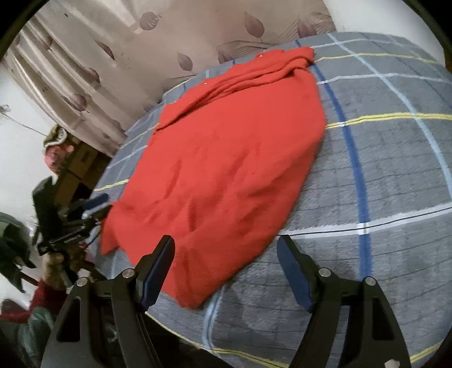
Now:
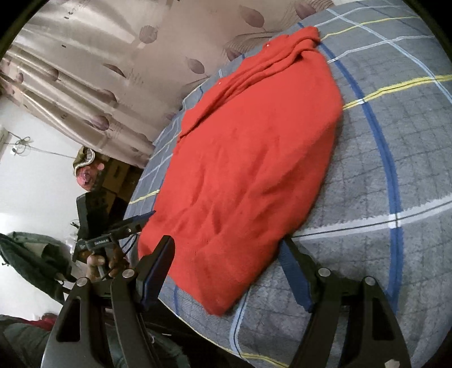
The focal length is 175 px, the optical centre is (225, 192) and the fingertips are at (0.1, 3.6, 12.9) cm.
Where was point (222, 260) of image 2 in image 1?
[201, 255]
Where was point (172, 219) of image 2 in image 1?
[142, 210]
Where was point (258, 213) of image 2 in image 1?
[246, 214]
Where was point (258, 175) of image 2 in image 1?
[238, 177]
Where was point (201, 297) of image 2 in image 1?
[176, 291]
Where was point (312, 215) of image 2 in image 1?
[287, 218]
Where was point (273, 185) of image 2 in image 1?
[259, 189]
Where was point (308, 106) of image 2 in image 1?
[292, 120]
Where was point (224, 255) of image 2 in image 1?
[204, 251]
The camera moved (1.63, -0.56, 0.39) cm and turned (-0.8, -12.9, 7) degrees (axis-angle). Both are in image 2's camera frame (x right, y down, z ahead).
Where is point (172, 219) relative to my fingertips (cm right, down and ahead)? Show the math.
In image 1: (142, 210)
Lens distortion: too large to triangulate
Estimated depth ≈ 23.4 cm
Right of the camera ≈ -7.4 cm
Down from the camera ≈ 3.8 cm
Offset = (right, down, depth) − fingertips = (-7.4, 3.8, 23.4) − (0.1, 3.6, 12.9) = (-7.5, 0.2, 10.5) cm
Would closing now pinch that exact spot? no
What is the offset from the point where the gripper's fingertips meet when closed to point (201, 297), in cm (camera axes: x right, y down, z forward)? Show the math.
In image 1: (176, 291)
Lens distortion: too large to triangulate
Estimated depth ≈ 12.7 cm
Right of the camera ≈ -2.0 cm
Down from the camera ≈ 8.8 cm
Offset = (right, down, depth) − fingertips = (-2.0, 8.8, 12.7) − (0.1, 3.6, 12.9) = (-2.1, 5.2, -0.2) cm
Would closing now pinch that exact spot? no
